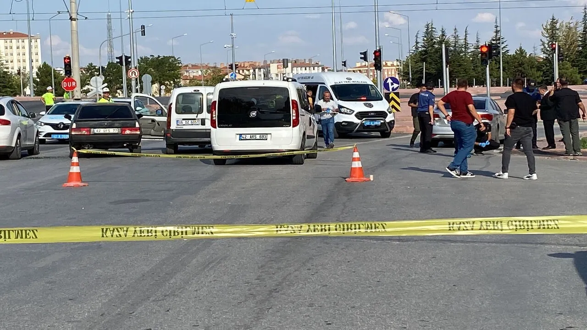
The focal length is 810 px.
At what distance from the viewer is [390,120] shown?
27844 millimetres

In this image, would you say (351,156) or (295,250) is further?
(351,156)

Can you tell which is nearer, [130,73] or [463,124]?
[463,124]

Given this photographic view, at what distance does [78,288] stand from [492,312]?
3.09 meters

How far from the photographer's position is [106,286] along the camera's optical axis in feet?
20.5

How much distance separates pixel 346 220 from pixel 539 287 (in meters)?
3.44

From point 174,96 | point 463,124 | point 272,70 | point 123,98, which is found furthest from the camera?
point 272,70

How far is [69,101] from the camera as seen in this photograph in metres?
29.6

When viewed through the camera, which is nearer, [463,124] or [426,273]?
[426,273]

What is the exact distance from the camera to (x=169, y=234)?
8273 mm

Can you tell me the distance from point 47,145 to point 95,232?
779 inches

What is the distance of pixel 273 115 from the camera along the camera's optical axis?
1639 cm

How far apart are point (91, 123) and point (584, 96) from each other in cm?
3393

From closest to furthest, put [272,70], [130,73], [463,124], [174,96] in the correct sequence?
[463,124], [174,96], [130,73], [272,70]

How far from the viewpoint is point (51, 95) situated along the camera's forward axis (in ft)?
115

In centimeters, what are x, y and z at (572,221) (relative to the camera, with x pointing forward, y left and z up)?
(846, -292, -59)

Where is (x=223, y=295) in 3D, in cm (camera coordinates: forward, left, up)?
(589, 51, -95)

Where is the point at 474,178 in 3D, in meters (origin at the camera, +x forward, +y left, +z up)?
(13.66, -3.06, -0.24)

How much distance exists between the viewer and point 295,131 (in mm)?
16297

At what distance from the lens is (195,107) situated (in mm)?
20125

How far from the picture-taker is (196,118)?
19938 mm

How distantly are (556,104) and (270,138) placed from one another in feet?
21.8

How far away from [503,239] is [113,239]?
3.91 m
